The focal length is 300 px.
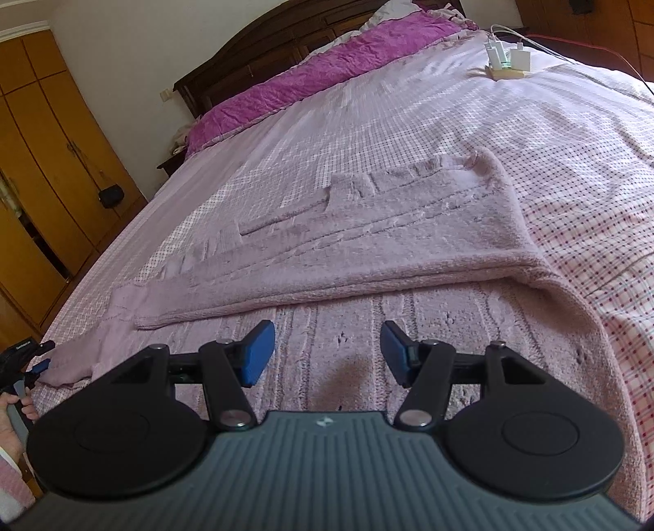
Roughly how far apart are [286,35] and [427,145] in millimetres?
1903

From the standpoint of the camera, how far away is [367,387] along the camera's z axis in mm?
174

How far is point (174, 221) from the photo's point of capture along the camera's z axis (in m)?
0.674

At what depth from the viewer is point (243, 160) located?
807 mm

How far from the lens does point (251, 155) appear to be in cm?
77.9

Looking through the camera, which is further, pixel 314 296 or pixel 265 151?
pixel 265 151

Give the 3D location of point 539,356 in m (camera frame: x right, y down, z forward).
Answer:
(0.119, 0.056, 0.134)

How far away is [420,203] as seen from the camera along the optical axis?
277mm

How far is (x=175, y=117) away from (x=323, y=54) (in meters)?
1.374

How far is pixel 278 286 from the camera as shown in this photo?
269mm

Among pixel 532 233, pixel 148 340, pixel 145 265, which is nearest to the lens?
pixel 532 233

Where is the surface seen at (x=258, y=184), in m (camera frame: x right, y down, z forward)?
(-0.123, -0.132, 0.544)

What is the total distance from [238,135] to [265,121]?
15.4cm

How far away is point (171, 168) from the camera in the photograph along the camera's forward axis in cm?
196.4

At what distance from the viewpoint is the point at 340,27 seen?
1.620 meters

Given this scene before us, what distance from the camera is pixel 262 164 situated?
24.78 inches

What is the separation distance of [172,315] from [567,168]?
0.460 m

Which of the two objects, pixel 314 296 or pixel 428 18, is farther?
pixel 428 18

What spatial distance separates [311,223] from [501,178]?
0.659ft

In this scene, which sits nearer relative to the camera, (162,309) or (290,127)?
(162,309)

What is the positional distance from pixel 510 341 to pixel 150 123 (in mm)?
2803

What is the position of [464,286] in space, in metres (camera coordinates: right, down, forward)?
(0.096, 0.020, 0.196)

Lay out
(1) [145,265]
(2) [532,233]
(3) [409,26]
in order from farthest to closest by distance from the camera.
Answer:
(3) [409,26], (1) [145,265], (2) [532,233]
